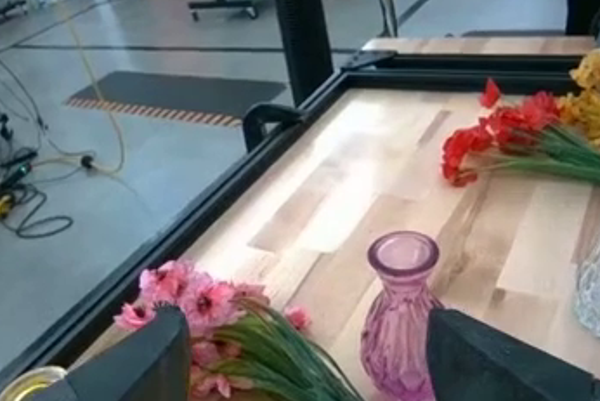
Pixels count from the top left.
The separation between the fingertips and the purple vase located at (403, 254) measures 20.0 centimeters.
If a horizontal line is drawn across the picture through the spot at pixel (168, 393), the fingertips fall above it.
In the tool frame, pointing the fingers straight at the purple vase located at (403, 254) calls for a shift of 6.5 centimeters to the right and 5.7 centimeters down.
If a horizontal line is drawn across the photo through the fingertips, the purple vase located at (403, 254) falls above it.
